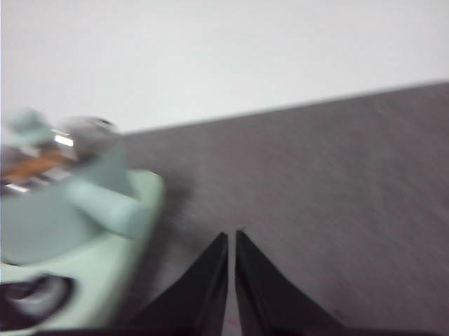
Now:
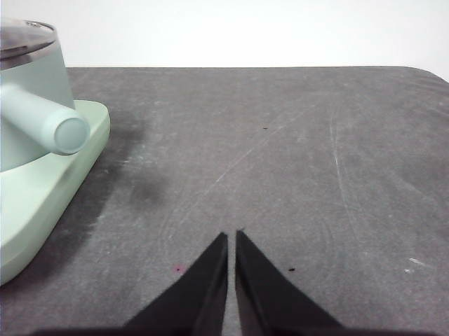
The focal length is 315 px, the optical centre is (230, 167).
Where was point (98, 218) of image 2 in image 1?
[161, 277]
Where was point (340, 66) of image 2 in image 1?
[372, 91]
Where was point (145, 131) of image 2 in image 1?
[192, 187]
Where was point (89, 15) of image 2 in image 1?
[136, 90]
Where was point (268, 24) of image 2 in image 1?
[293, 67]
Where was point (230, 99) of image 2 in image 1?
[266, 144]
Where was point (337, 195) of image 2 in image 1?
[377, 232]
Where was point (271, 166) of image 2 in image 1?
[310, 208]
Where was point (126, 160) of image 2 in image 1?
[179, 218]
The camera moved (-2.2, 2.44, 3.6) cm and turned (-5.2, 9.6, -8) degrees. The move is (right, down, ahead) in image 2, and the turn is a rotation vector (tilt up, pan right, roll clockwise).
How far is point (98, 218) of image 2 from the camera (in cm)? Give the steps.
Match in image 1: (161, 277)
Lens distortion: small
Corrected for the turn = (161, 277) rotated by (5.2, -9.6, 8) degrees = (92, 236)
Shift in y = 236 - 218 = 18 px
Pixels from centre = 236 - 167 = 69 px
Depth = (focal length · move down - pixels from centre · move ahead) / shift = (315 · 2.44 - 69 · 3.6) / 18 = (768.6 - 248.4) / 18 = 520.2 / 18 = 28.9 cm
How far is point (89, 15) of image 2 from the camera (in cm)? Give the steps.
Match in image 1: (136, 90)
Lens distortion: small
Corrected for the turn = (136, 90) rotated by (5.2, -9.6, 8) degrees = (86, 35)
Shift in y = 35 - 15 = 20 px
Pixels from centre = 35 - 167 = -132 px
Depth = (focal length · move down - pixels from centre · move ahead) / shift = (315 · 2.44 - (-132) · 3.6) / 20 = (768.6 - (-475.2)) / 20 = 1243.8 / 20 = 62.2 cm
